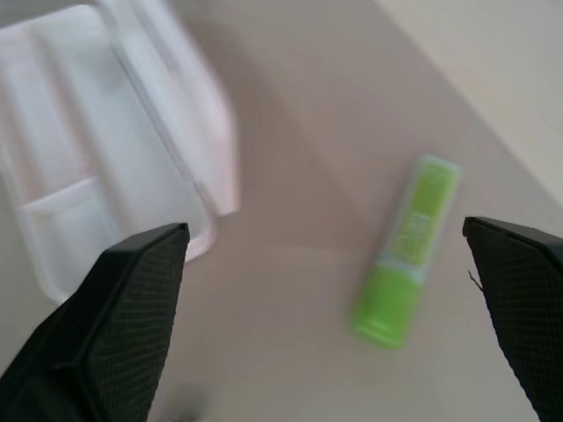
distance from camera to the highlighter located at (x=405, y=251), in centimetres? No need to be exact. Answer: 24
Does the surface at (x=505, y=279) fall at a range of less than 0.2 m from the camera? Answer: yes
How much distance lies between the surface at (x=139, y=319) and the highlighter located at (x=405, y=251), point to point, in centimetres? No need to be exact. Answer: 19
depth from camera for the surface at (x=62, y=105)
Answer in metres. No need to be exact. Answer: 0.28
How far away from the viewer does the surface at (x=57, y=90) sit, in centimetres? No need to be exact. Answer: 29
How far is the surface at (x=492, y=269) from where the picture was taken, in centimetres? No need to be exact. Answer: 9
